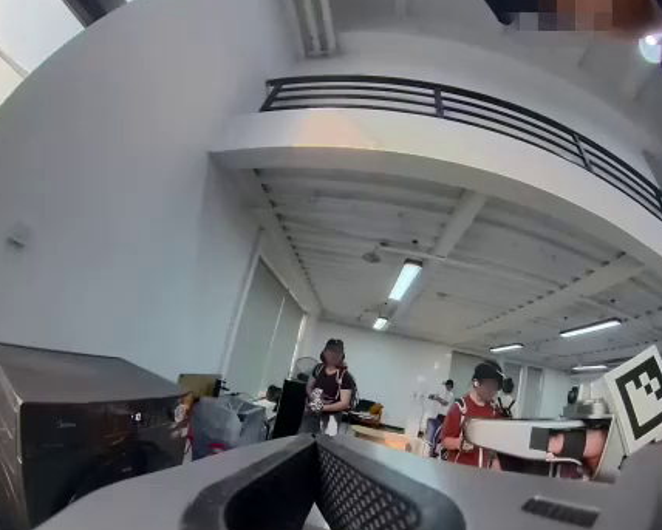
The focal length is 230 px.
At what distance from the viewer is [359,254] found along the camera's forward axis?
3.44 metres

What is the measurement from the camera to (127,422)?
15.22 inches

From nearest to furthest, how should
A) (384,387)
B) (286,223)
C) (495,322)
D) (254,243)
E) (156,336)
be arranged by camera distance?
1. (156,336)
2. (254,243)
3. (286,223)
4. (495,322)
5. (384,387)

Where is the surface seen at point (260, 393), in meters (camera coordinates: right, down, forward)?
(-1.296, 2.333, 3.709)

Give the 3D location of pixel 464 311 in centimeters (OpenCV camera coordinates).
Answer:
(275.8, 84.9, 440.9)

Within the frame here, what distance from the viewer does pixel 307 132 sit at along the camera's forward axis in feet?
5.50

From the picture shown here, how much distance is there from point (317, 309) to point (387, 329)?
1.94m

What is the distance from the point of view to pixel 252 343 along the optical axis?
3243 millimetres

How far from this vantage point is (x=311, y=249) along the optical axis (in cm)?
360.6

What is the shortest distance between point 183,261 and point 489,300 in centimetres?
447.7

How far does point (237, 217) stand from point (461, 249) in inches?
100.93

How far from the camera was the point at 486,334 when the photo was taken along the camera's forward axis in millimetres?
5256

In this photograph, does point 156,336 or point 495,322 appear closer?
point 156,336

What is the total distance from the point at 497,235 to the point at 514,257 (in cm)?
51.1

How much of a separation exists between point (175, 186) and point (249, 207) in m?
1.09

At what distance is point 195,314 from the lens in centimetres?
175.7

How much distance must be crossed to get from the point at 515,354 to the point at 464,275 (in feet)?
15.22

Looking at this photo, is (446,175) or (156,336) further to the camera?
(446,175)

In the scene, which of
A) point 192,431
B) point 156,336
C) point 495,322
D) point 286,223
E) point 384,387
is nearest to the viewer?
point 156,336

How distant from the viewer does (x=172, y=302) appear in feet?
4.85

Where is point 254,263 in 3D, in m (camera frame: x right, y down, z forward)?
(-0.905, -0.037, 2.708)

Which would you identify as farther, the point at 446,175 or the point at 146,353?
the point at 446,175

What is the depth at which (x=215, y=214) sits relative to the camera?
192.8 centimetres
